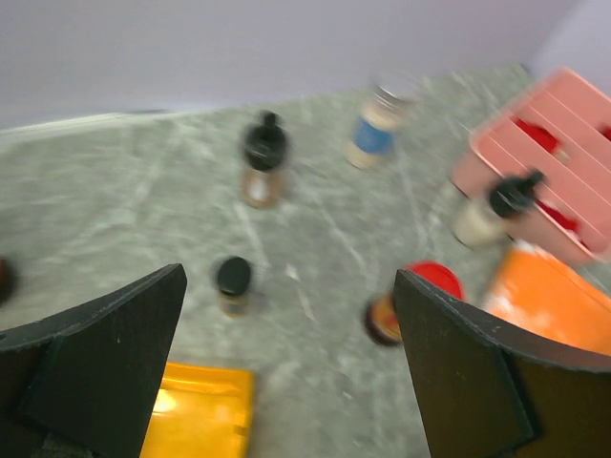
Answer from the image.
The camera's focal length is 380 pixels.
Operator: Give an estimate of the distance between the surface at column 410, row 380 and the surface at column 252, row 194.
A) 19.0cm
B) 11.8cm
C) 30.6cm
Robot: C)
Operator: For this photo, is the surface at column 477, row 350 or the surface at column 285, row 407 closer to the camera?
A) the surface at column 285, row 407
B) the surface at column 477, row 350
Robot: B)
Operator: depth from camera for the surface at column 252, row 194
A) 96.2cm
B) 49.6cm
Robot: B)
